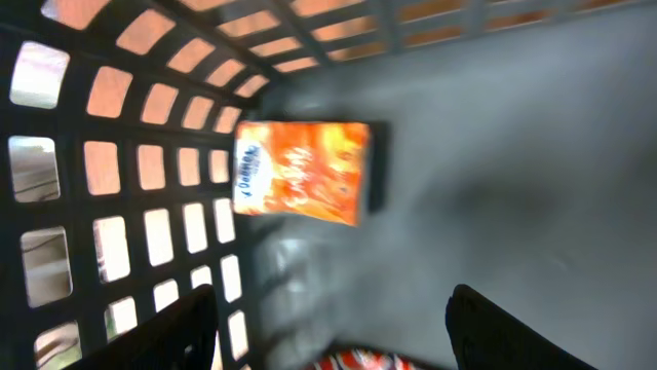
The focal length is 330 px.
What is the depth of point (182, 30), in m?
0.133
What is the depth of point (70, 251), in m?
0.121
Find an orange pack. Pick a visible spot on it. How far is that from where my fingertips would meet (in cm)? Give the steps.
Where the fingertips would meet: pixel (327, 303), depth: about 9.5 cm
Orange pack: pixel (300, 159), depth: about 17.6 cm
Ahead = object depth - fingertip depth = 17.6 - 9.5 = 8.1 cm
Right of the fingertips: about -1.5 cm
Down from the fingertips: about -4.7 cm
Straight-line distance = sqrt(ahead^2 + right^2 + down^2) = sqrt(8.1^2 + (-1.5)^2 + (-4.7)^2) = 9.5 cm
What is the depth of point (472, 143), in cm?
18.0
